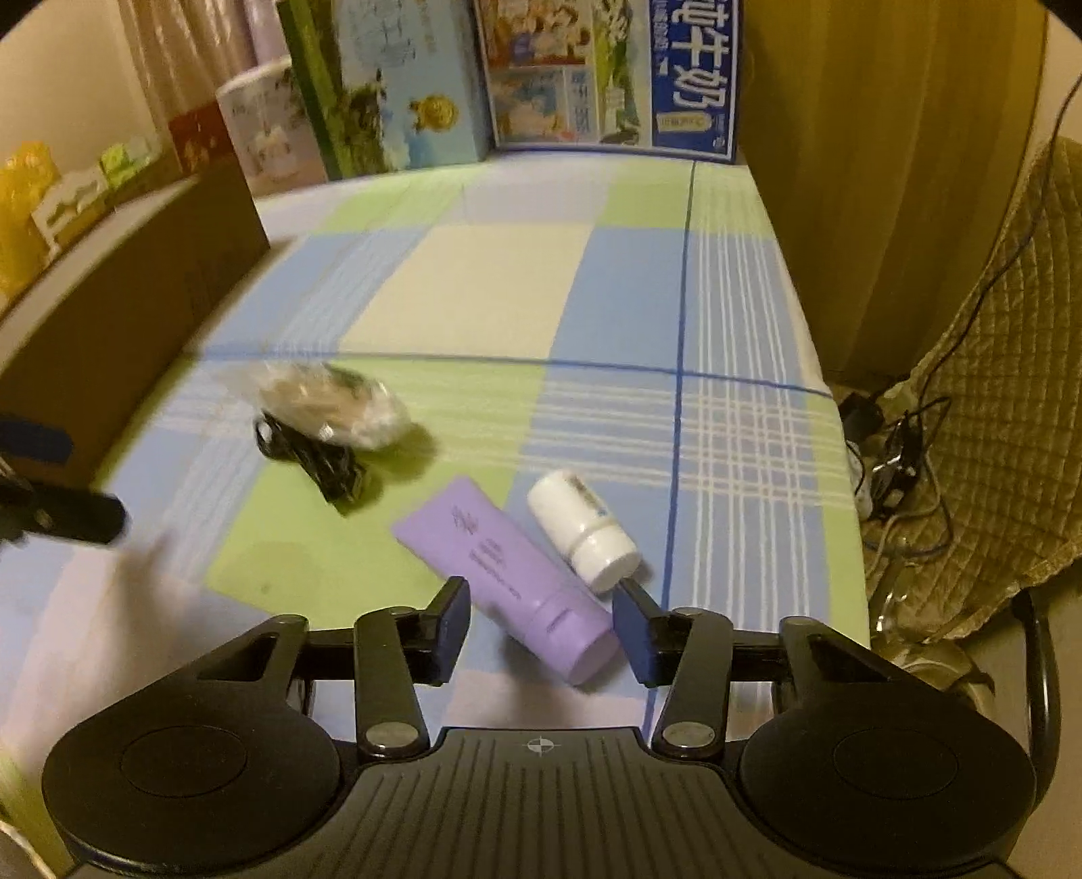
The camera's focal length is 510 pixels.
The small white bottle is at a depth of 0.19 m.
The width across the purple tube works out to 0.03 m.
Along the camera's viewing axis, the purple tube is 0.18 m out.
